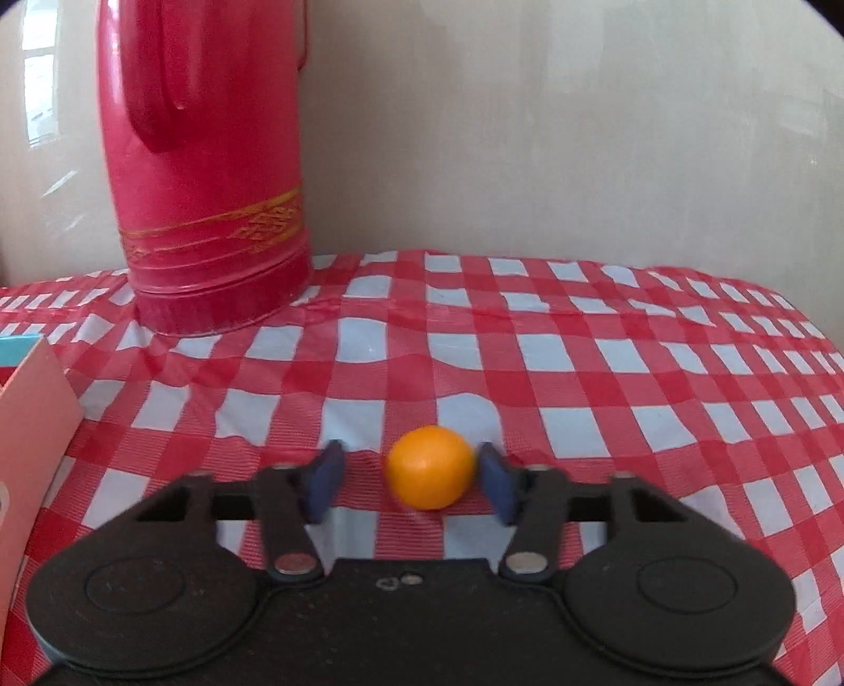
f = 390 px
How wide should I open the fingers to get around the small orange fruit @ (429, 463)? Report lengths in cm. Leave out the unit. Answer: 3.2
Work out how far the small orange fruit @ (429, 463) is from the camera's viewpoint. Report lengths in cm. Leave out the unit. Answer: 13.2
